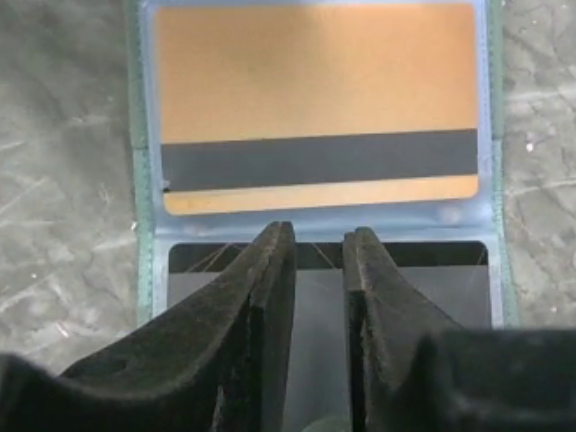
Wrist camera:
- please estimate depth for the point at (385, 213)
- 19.8 cm, roughly.
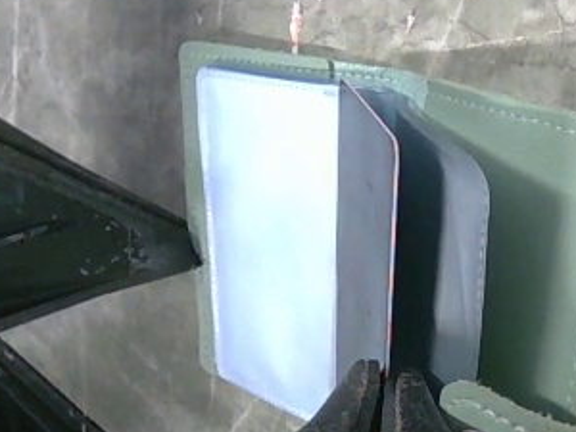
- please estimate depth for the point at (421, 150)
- 14.6 cm, roughly.
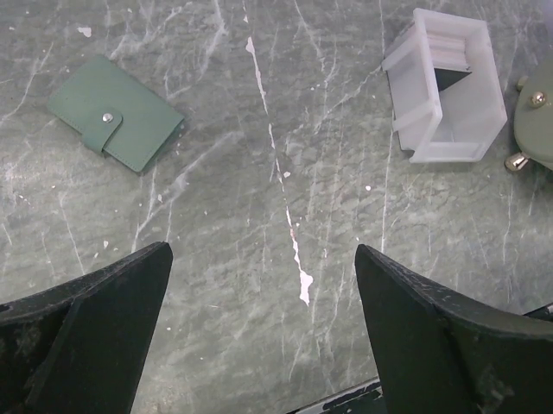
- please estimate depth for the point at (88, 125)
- 32.0 cm, roughly.
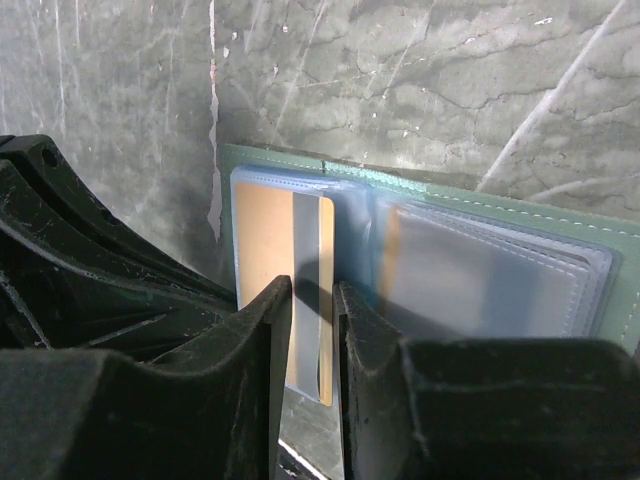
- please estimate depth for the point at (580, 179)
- 9.6 cm, roughly.
